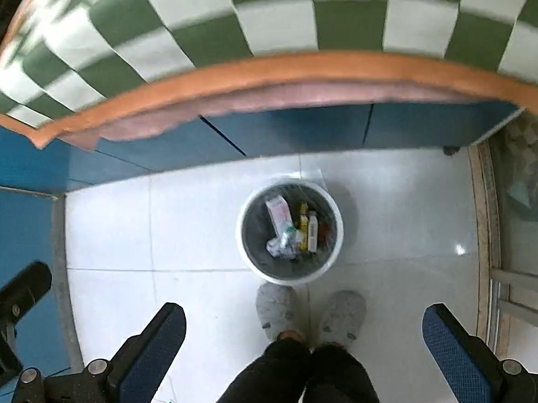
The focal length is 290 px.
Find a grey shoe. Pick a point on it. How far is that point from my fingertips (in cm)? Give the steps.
Where the fingertips would meet: at (305, 303), depth ≈ 12.9 cm
Grey shoe: at (343, 320), depth ≈ 82.8 cm
Ahead = object depth − fingertip depth = 82.8 − 12.9 = 69.9 cm
Right of the fingertips ≈ 11.9 cm
Down from the fingertips ≈ 25.2 cm
Straight-line distance = √(ahead² + right² + down²) = √(69.9² + 11.9² + 25.2²) = 75.3 cm
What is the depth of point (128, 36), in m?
0.214
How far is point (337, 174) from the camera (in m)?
0.896
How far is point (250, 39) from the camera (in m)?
0.258
